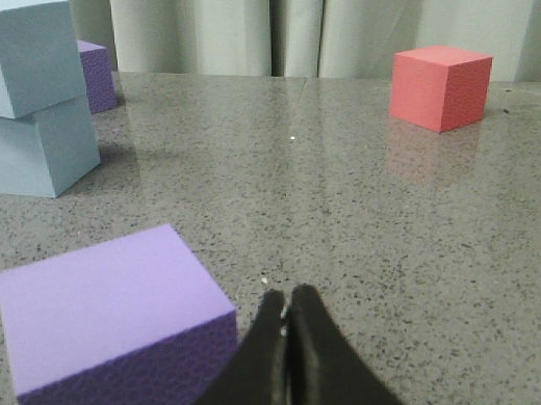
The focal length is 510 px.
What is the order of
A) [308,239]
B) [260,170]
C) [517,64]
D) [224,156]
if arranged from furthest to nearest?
[517,64] → [224,156] → [260,170] → [308,239]

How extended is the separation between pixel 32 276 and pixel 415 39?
21.20 inches

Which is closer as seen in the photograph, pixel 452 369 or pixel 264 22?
pixel 452 369

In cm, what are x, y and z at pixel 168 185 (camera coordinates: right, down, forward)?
(-7.2, -1.2, 36.4)

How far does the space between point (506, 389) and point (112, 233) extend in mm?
223

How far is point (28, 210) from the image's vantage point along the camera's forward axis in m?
0.337

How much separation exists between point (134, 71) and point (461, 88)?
0.404 meters

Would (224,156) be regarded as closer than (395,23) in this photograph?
Yes

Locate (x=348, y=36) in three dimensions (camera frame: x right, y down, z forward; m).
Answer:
(0.089, -0.191, 0.582)

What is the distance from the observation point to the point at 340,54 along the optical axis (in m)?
0.594

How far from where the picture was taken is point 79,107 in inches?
14.45

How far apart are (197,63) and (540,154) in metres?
0.417

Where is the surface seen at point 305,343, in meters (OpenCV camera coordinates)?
(0.006, 0.024, 0.090)

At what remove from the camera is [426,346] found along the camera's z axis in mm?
221

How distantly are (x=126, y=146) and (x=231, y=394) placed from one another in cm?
37.8

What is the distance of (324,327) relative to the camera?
0.094 m

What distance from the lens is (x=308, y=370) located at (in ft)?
0.270

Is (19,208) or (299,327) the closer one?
(299,327)

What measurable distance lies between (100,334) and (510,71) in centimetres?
56.5

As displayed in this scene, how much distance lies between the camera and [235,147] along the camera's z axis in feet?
1.391

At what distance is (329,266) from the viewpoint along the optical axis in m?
0.274

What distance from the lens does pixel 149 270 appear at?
176mm

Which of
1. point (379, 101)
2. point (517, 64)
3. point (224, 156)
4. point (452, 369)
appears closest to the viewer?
point (452, 369)
